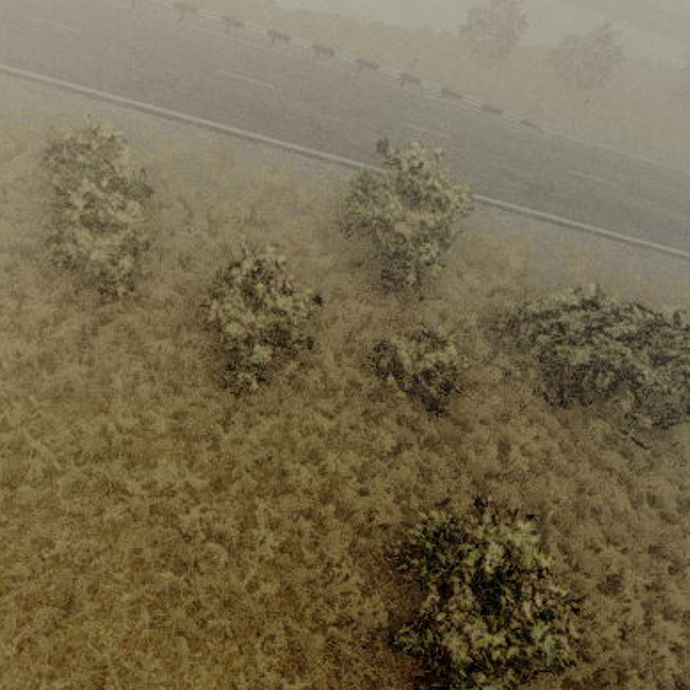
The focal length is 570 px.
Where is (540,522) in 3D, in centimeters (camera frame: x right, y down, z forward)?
(400, 360, 1327)

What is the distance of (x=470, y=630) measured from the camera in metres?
8.88

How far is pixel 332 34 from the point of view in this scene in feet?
85.7

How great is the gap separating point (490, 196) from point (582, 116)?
1201 cm

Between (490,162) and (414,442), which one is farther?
(490,162)

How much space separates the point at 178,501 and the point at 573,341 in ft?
31.4

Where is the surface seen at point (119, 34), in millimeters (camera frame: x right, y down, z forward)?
(-8533, -11805, 19298)

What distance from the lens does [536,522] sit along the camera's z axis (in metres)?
13.2

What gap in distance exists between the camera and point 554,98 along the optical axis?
95.5ft

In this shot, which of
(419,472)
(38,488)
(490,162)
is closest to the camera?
(38,488)

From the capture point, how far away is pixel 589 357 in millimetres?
14011

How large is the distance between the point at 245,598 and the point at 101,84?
16.0m

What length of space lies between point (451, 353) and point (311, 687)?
6533 mm

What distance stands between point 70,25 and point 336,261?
13.8 m

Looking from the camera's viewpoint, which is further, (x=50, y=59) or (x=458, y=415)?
(x=50, y=59)

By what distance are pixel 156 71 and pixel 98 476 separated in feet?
49.2

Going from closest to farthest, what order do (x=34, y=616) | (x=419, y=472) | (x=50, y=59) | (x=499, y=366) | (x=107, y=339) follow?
(x=34, y=616), (x=107, y=339), (x=419, y=472), (x=499, y=366), (x=50, y=59)

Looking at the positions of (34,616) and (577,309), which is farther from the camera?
(577,309)

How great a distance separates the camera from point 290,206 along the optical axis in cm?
1678

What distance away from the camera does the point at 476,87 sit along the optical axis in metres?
26.6

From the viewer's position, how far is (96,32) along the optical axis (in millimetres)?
18827
